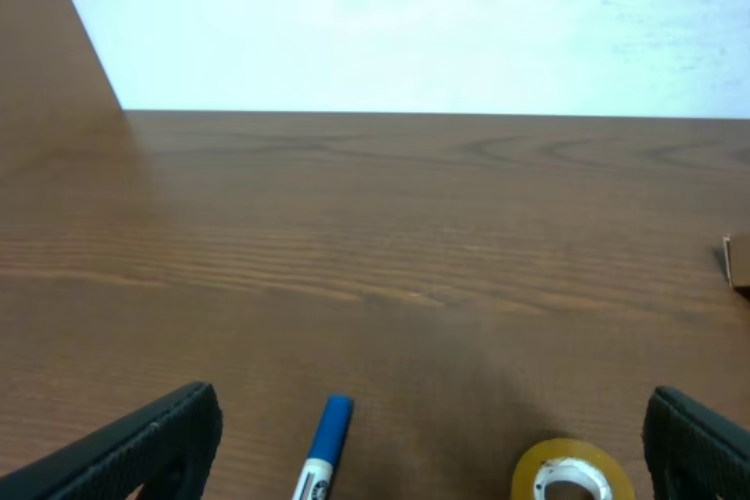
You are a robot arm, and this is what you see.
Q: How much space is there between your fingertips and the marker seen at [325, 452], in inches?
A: roughly 6.4 inches
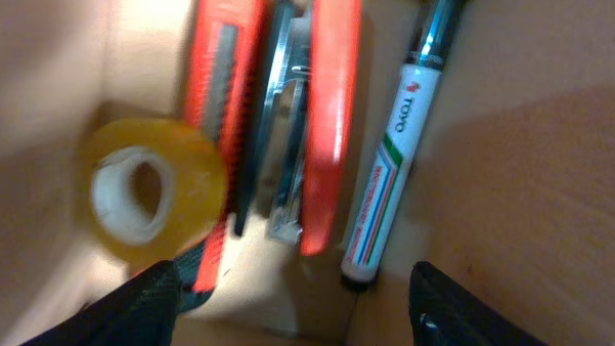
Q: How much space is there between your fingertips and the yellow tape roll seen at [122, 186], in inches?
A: roughly 2.8 inches
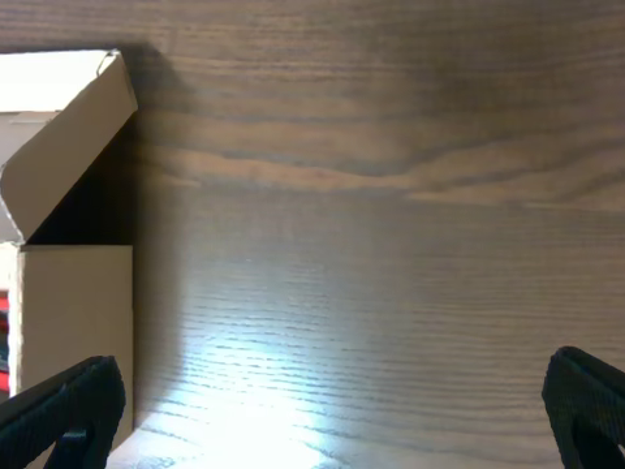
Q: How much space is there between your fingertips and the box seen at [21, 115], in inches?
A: roughly 12.7 inches
